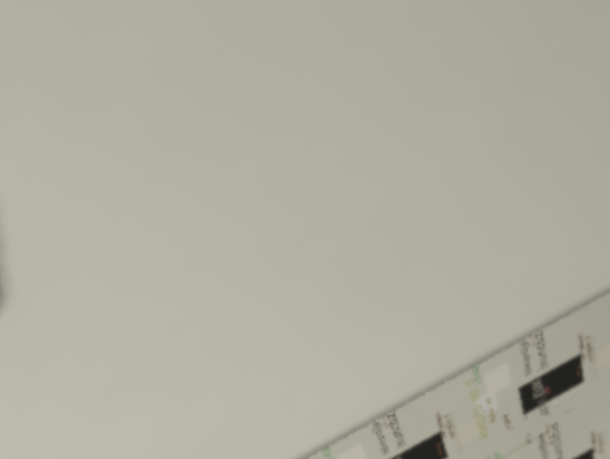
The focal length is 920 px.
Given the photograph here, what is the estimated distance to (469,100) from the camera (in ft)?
0.81

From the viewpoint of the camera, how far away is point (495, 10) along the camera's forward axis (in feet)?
0.78

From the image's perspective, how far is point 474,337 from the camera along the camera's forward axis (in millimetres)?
297

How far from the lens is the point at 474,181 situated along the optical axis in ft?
0.86

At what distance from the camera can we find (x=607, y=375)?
335mm

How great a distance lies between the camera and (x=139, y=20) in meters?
0.20
